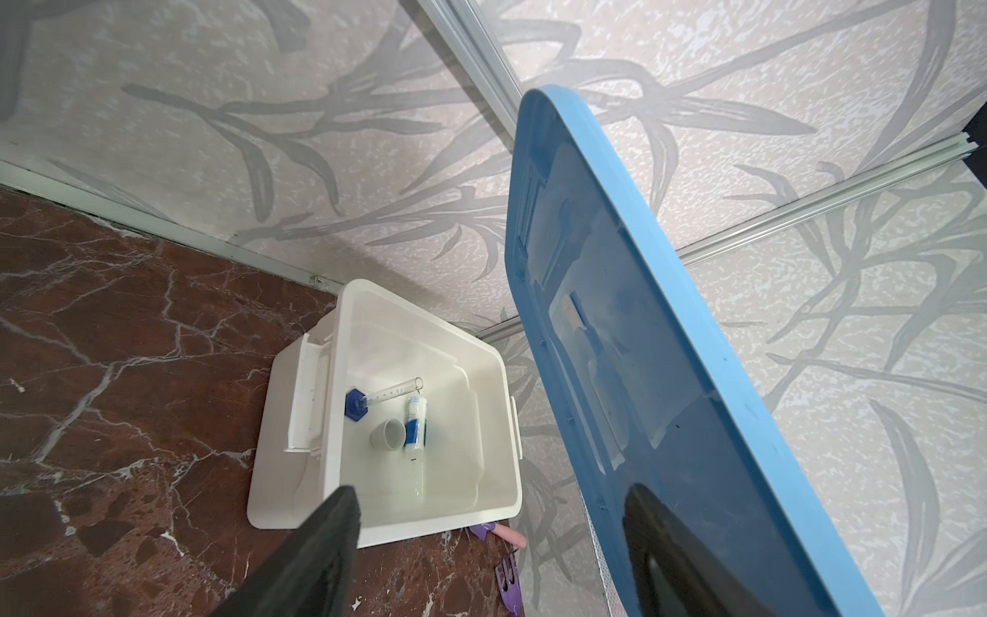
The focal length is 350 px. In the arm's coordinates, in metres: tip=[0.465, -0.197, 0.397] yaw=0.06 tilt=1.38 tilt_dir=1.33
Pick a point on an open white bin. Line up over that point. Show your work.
Open white bin: at (427, 330)
Spot straight below the gripper: (32, 603)
Error right in the image ≈ 0.179 m
Error up in the image ≈ 0.281 m
Image right, in the arm's axes = (cos(yaw), sin(yaw)) = (cos(0.06), sin(0.06)) = (0.998, 0.060)
Image up, in the arm's axes = (-sin(yaw), cos(yaw)) = (-0.060, 0.998)
Move = error right * image right + error up * image up = 0.179 * (0.998, 0.060) + 0.281 * (-0.060, 0.998) = (0.162, 0.291) m
Goal = tip + move = (0.465, -0.197) + (0.162, 0.291) = (0.627, 0.094) m
Length of the move = sqrt(0.162^2 + 0.291^2) = 0.333 m
Already lined up (within 0.02 m)? 0.333 >= 0.02, so no
